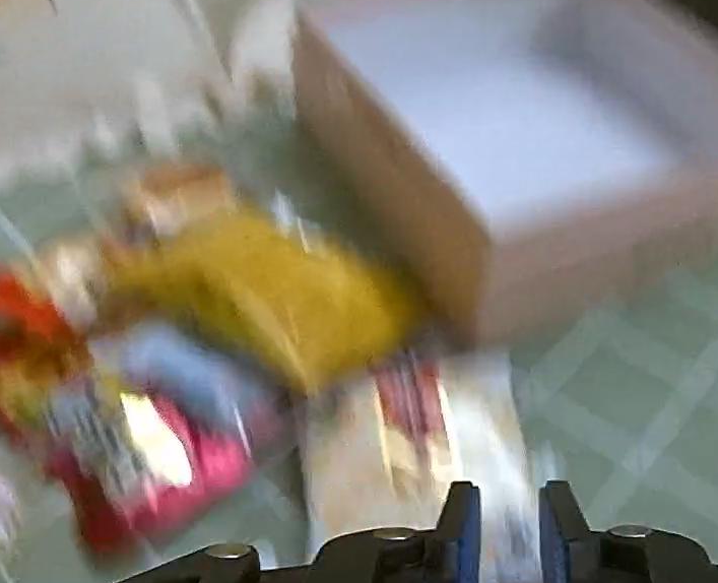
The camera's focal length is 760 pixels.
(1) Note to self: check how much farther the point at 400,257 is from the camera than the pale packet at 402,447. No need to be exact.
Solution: 8 cm.
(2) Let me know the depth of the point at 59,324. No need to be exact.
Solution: 29 cm.
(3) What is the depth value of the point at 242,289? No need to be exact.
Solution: 27 cm.
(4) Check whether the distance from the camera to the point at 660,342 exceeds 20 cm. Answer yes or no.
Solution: Yes.
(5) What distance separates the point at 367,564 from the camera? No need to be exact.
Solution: 9 cm.
